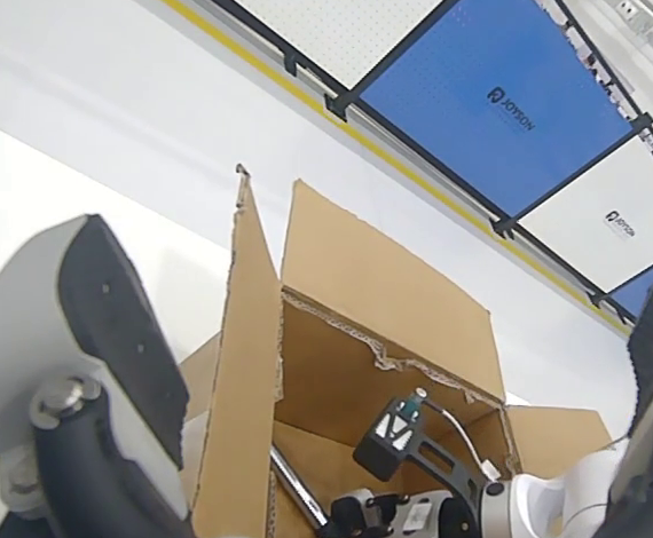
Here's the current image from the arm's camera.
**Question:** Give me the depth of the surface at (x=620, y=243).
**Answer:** 370 centimetres

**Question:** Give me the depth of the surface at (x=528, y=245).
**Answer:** 373 centimetres

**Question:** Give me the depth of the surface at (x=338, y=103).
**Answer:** 270 centimetres

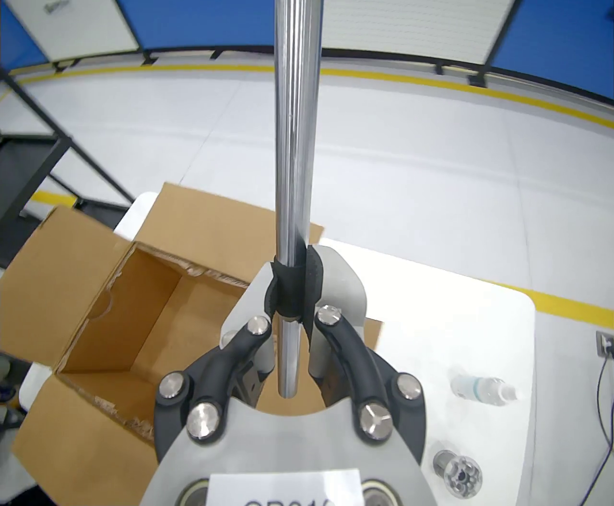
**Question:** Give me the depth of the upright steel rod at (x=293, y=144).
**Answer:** 9 centimetres

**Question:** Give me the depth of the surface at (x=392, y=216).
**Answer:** 126 centimetres

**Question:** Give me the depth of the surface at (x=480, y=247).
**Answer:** 115 centimetres

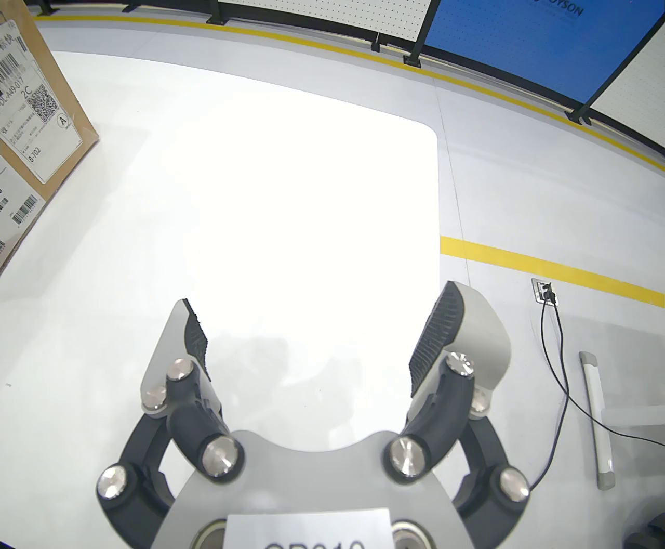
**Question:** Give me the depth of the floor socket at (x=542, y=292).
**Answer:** 111 centimetres

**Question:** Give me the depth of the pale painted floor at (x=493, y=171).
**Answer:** 141 centimetres

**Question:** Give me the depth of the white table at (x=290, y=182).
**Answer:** 31 centimetres

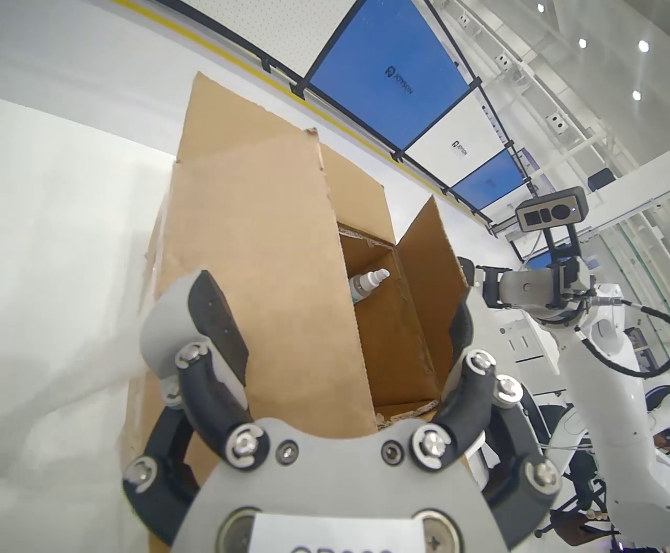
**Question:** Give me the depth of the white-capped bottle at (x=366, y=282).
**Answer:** 39 centimetres

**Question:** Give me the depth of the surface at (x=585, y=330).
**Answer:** 30 centimetres

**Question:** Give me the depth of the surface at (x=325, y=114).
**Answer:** 229 centimetres

